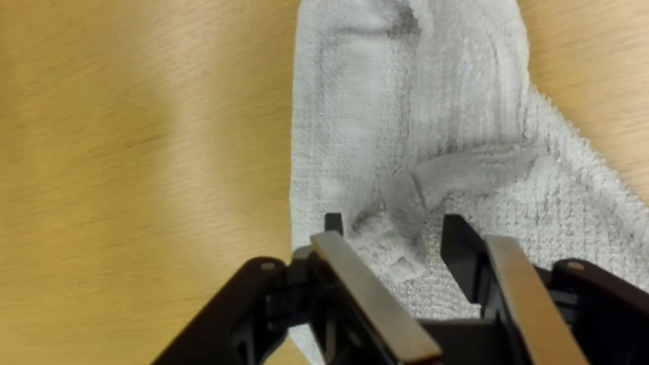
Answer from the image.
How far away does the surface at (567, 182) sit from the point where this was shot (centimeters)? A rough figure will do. About 17 centimeters.
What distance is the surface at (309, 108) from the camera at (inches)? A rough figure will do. About 8 inches.
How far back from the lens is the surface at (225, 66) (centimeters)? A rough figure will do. About 22 centimeters.
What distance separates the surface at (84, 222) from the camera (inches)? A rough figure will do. About 12 inches.
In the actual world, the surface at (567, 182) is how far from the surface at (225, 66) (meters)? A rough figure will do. About 0.19 meters.
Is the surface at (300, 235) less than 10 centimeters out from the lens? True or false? False.
